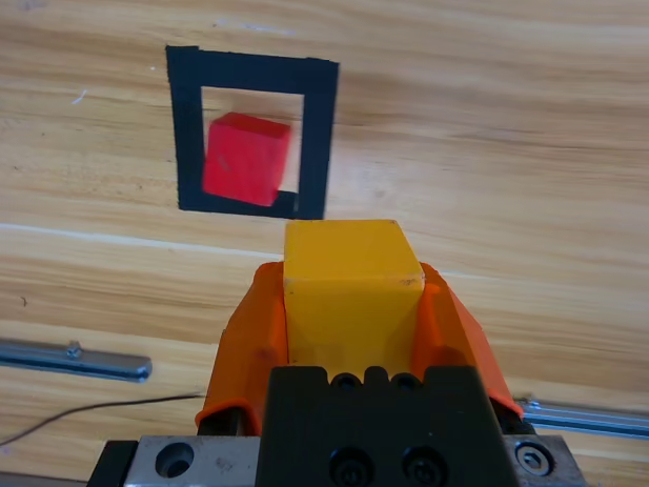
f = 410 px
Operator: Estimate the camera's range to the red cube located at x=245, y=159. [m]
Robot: It's 0.227 m away.
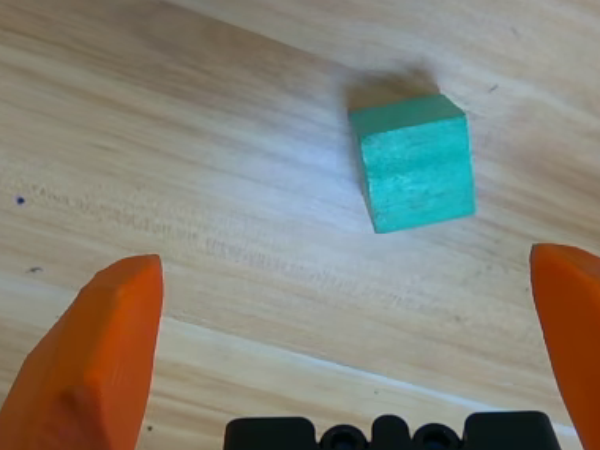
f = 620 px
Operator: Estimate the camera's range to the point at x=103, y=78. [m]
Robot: It's 0.255 m away.
